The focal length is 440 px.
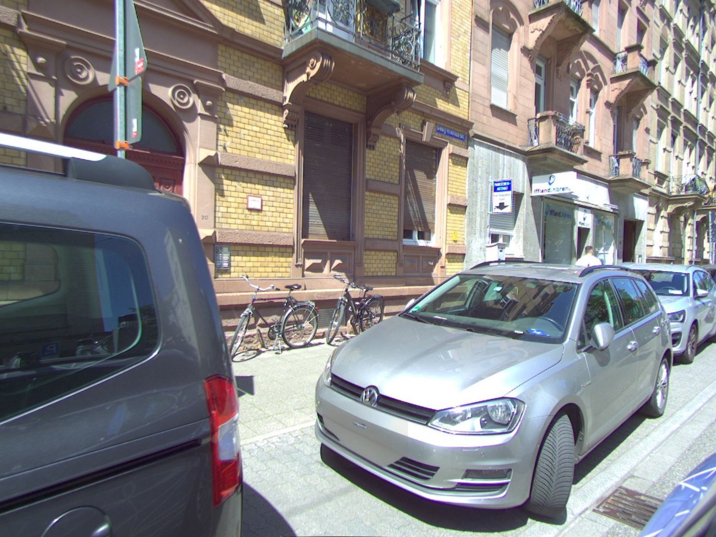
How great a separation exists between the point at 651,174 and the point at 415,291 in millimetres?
19951

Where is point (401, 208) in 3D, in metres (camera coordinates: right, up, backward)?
(0.90, 1.18, -9.12)

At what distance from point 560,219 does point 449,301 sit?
37.1 ft

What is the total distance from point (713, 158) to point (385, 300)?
32384mm

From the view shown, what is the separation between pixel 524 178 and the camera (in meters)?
12.0

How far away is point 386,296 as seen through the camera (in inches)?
156

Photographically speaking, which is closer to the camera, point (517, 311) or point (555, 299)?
point (555, 299)

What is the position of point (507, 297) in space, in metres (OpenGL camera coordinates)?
(1.67, -0.31, -5.01)

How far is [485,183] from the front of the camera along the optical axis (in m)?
10.1

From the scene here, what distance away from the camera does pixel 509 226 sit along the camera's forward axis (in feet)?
39.4

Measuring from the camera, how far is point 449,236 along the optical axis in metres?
10.0

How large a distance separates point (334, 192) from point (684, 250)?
22849 mm

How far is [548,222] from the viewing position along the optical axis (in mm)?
14596

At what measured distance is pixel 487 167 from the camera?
1073cm

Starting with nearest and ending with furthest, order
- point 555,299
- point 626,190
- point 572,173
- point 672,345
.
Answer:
point 555,299 → point 672,345 → point 572,173 → point 626,190

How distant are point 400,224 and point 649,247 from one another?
15444 millimetres

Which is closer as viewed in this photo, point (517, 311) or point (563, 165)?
point (517, 311)

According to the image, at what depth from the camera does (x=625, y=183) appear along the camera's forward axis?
16.0m

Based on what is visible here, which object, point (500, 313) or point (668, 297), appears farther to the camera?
point (668, 297)

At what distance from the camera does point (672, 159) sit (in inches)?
872

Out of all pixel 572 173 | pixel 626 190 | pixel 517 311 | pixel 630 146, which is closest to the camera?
pixel 517 311

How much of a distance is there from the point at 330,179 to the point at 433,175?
107 inches

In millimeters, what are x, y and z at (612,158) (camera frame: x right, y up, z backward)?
(9582, 3975, -17080)
